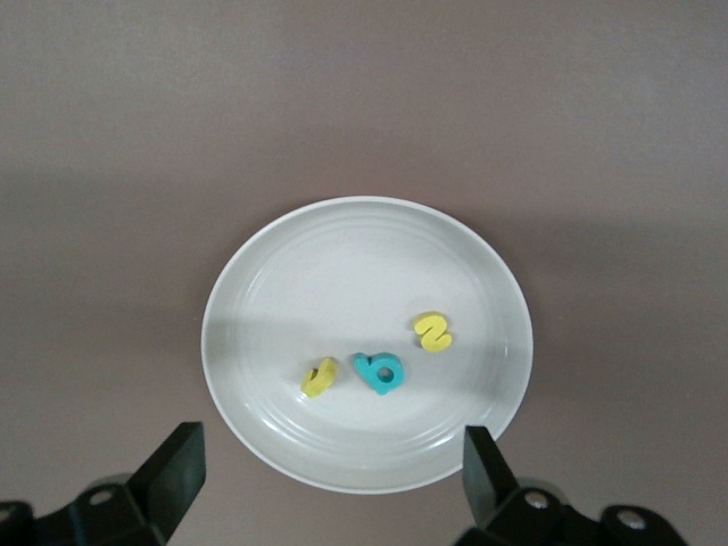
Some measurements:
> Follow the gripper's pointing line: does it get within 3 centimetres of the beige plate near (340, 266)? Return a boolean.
false
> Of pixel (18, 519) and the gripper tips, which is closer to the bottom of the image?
pixel (18, 519)
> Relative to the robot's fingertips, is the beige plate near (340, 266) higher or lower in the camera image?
higher
